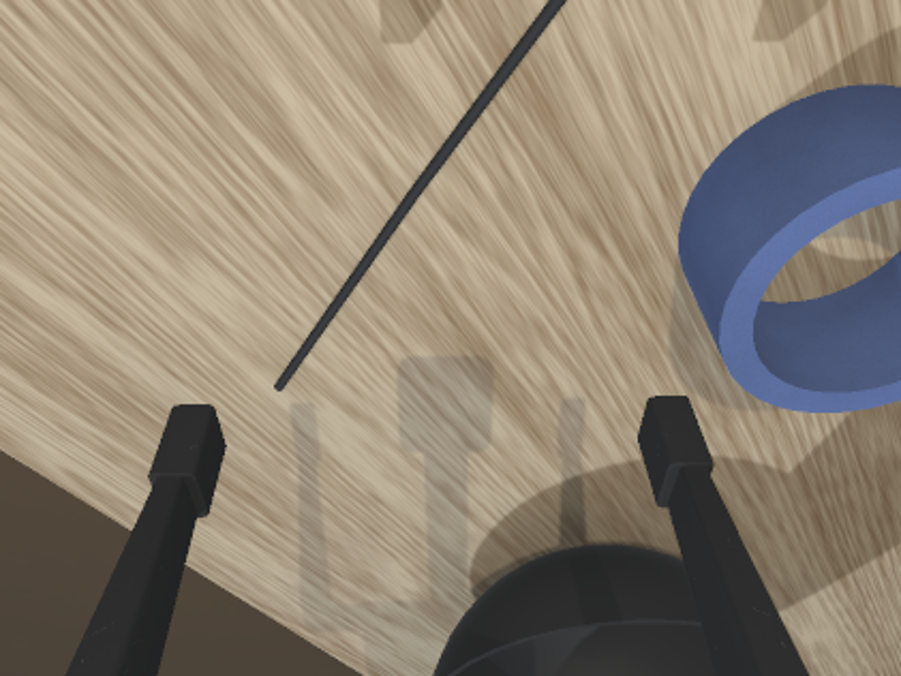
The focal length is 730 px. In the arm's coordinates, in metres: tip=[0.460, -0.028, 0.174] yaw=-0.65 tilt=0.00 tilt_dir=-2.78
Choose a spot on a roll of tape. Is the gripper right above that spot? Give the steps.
Roll of tape: at (899, 304)
Where the gripper would land: (429, 180)
Offset right in the picture ≈ 0.165 m
Offset up in the picture ≈ -0.042 m
Picture right, in the arm's axes = (cos(yaw), sin(yaw)) = (cos(-0.65), sin(-0.65)) = (0.796, -0.605)
Picture up, in the arm's axes = (-sin(yaw), cos(yaw)) = (0.605, 0.796)
Move = offset right · picture right + offset up · picture up = 0.165 · (0.796, -0.605) + (-0.042) · (0.605, 0.796) = (0.106, -0.133) m
New position = tip + move = (0.460, -0.028) + (0.106, -0.133) = (0.566, -0.161) m
Distance to move = √(0.106² + (-0.133)²) = 0.170 m
Lined up (within 0.02 m)? 0.170 ≥ 0.02, so no
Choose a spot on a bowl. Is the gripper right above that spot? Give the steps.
Bowl: at (581, 674)
Where the gripper would land: (429, 180)
Offset right in the picture ≈ 0.089 m
Offset up in the picture ≈ -0.330 m
Picture right, in the arm's axes = (cos(yaw), sin(yaw)) = (cos(-0.65), sin(-0.65)) = (0.796, -0.605)
Picture up, in the arm's axes = (-sin(yaw), cos(yaw)) = (0.605, 0.796)
Move = offset right · picture right + offset up · picture up = 0.089 · (0.796, -0.605) + (-0.330) · (0.605, 0.796) = (-0.129, -0.317) m
New position = tip + move = (0.460, -0.028) + (-0.129, -0.317) = (0.331, -0.345) m
Distance to move = √((-0.129)² + (-0.317)²) = 0.342 m
Lined up (within 0.02 m)? 0.342 ≥ 0.02, so no
